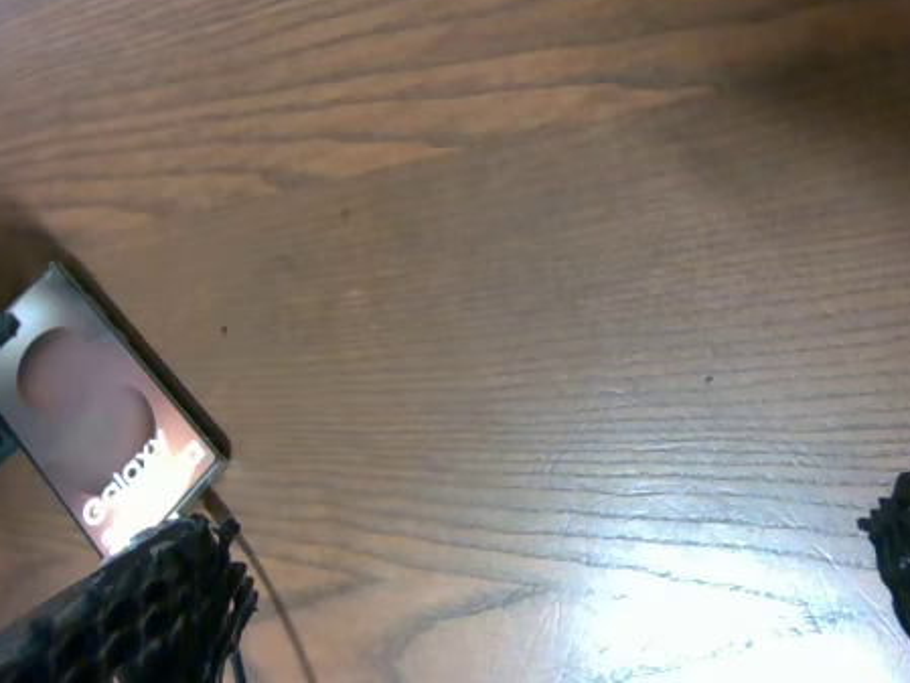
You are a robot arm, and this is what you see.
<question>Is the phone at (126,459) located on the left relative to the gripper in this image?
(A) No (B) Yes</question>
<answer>(B) Yes</answer>
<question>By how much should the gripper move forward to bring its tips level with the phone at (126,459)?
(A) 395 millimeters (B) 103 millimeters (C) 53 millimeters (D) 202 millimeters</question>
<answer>(D) 202 millimeters</answer>
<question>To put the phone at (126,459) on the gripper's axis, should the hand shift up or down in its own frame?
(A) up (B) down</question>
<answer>(B) down</answer>
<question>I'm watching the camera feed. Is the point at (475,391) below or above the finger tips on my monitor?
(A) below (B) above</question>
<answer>(B) above</answer>
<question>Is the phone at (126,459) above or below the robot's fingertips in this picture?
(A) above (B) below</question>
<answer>(A) above</answer>
